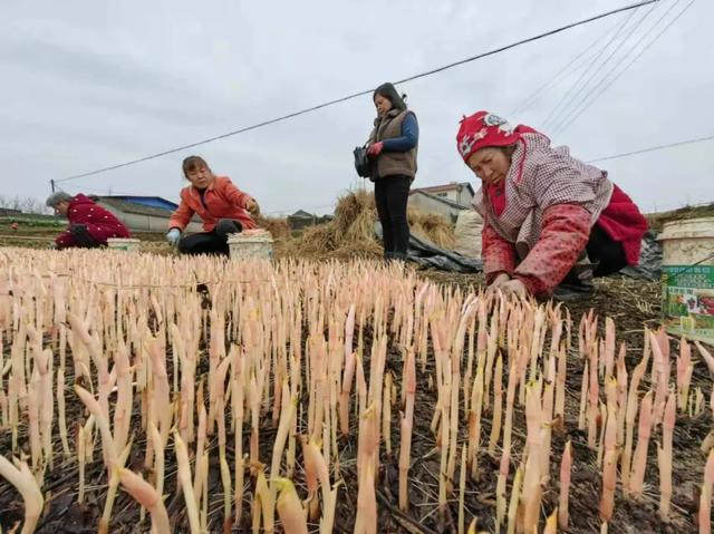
**The dark trousers at pixel x=393, y=212 — depth, in centimeters? No need to be exact. Return JSON.**
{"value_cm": 448}

